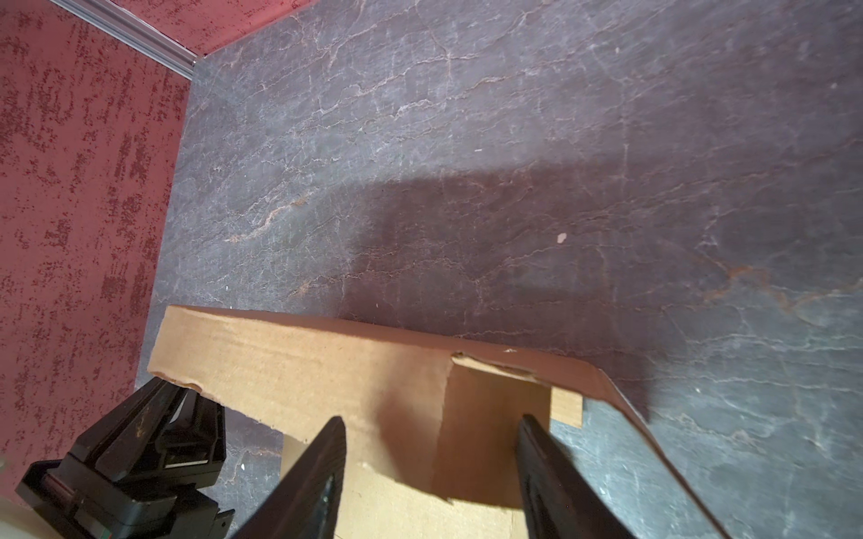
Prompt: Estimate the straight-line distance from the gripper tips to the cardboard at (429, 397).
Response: 1.2 cm

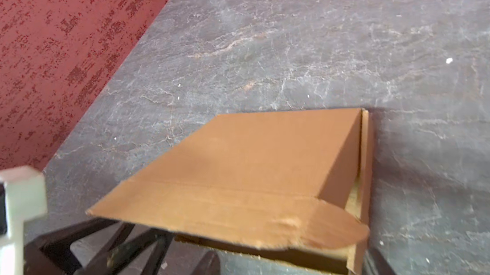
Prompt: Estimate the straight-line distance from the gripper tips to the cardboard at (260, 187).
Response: 13.7 cm

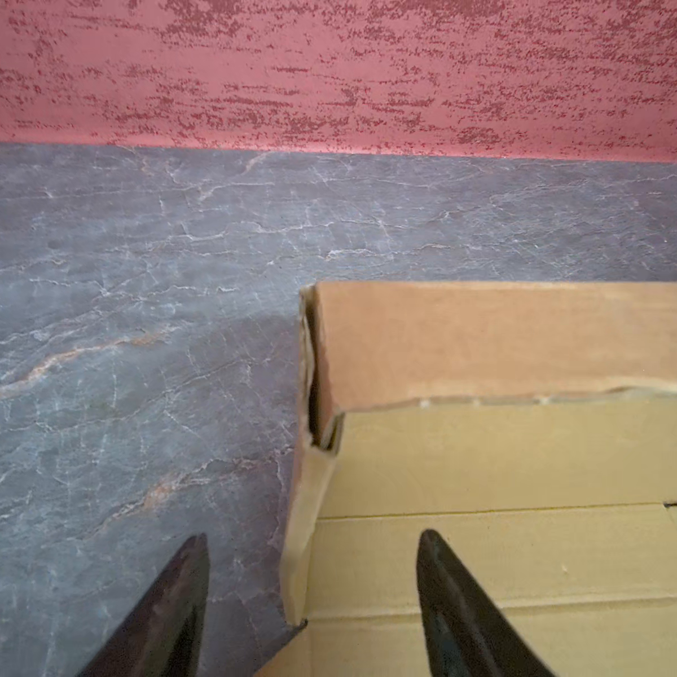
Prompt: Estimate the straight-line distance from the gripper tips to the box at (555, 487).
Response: 14.5 cm

